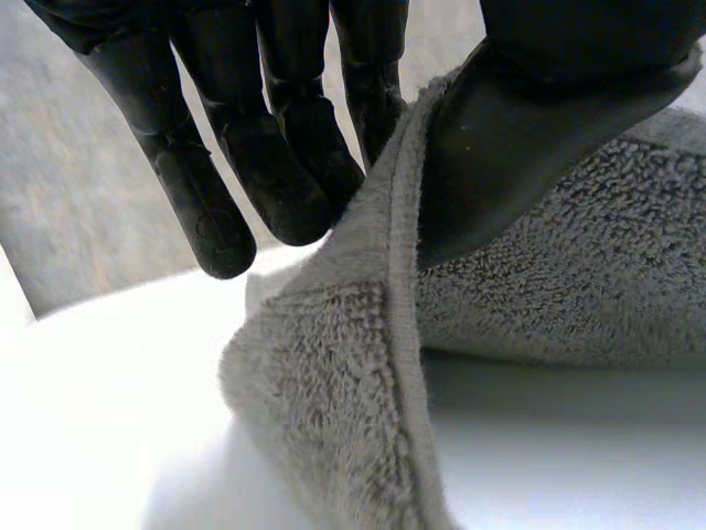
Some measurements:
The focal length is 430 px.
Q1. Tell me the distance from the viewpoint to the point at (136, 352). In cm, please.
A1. 37.9

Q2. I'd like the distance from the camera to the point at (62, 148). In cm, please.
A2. 52.4

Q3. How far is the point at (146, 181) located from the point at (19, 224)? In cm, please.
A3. 15.8

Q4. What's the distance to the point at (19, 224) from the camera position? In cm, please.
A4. 52.9

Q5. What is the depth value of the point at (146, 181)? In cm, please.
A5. 55.8

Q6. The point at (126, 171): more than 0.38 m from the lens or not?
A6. yes

